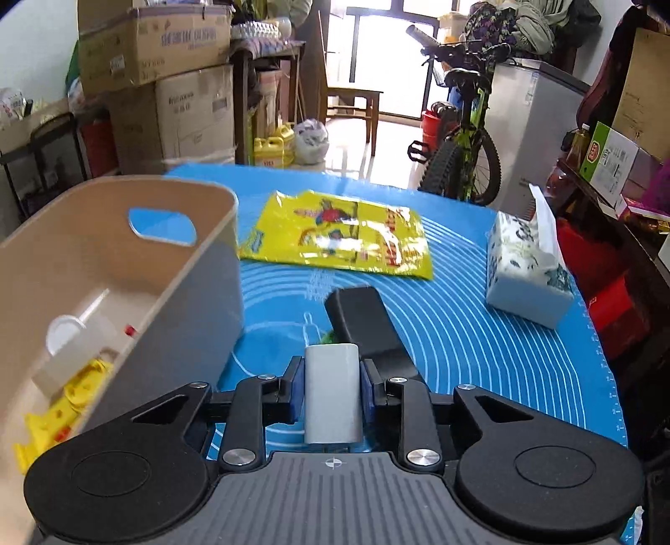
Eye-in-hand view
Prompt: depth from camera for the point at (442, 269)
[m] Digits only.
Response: 0.340

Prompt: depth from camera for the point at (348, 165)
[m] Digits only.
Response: 1.769

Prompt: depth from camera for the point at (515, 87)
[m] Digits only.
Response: 1.059

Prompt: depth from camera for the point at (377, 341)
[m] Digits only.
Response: 0.225

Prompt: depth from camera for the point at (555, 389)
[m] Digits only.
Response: 0.231

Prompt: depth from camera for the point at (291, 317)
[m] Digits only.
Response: 0.278

